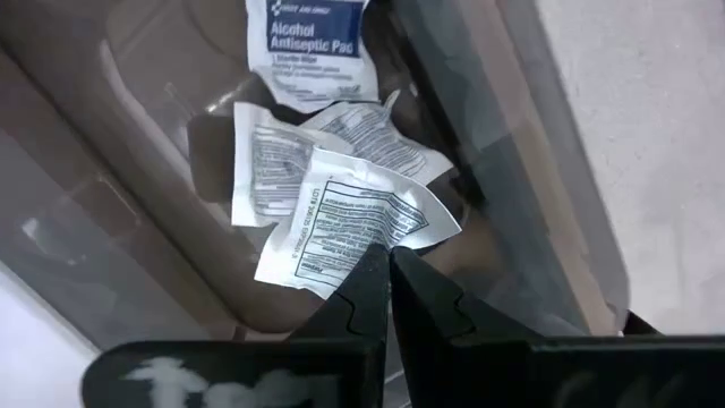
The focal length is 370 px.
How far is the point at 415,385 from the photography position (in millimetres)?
80

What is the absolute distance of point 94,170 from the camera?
0.468 feet

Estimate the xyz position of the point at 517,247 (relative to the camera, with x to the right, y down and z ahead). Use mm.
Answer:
(74, 20, 172)

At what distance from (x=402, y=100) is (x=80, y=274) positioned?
6.18 inches

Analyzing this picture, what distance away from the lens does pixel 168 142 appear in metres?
0.145

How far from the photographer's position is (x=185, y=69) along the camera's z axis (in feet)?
0.453

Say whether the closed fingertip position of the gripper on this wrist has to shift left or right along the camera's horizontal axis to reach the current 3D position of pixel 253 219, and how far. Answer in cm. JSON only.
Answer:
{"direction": "left", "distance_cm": 5.4}

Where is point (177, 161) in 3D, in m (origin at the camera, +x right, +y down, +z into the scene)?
(-0.073, -0.017, 0.148)

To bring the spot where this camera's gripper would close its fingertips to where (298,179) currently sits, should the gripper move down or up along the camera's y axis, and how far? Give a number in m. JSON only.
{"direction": "up", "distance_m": 0.028}

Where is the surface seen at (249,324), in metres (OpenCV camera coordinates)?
(-0.052, 0.058, 0.177)

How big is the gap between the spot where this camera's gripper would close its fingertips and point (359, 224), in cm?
3.7

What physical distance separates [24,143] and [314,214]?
0.360ft

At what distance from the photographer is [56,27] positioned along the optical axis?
12.7 cm

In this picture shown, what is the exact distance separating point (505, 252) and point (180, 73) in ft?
0.532

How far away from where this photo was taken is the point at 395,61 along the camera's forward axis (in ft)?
0.480

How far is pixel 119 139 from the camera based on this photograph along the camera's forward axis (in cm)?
14.2

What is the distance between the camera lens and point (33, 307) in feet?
0.531

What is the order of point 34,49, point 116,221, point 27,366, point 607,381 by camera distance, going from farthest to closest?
point 27,366 → point 116,221 → point 34,49 → point 607,381

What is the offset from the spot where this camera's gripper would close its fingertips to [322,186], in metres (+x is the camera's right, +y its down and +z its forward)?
(-0.024, -0.025, 0.029)

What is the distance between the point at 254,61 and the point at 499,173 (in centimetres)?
10.7

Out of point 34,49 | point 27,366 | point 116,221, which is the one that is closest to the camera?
point 34,49

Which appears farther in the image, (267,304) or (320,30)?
(267,304)

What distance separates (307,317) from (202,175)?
0.084 m

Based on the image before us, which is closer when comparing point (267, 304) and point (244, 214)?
point (244, 214)

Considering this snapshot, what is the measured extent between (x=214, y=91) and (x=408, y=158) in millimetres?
81

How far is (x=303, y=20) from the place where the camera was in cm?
13.0
